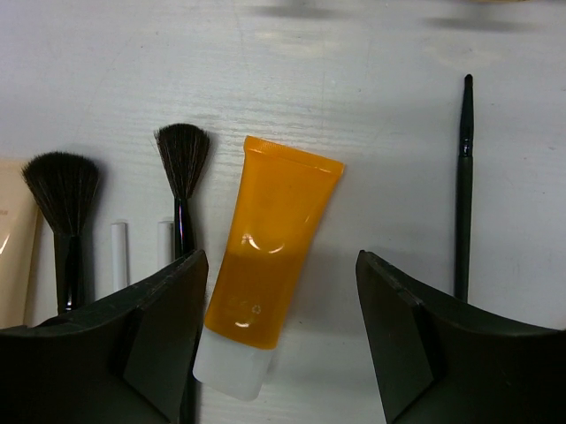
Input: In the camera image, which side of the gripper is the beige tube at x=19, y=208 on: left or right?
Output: left
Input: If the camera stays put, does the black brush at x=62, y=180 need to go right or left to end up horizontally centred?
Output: right
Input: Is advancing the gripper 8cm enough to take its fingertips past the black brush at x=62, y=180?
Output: yes
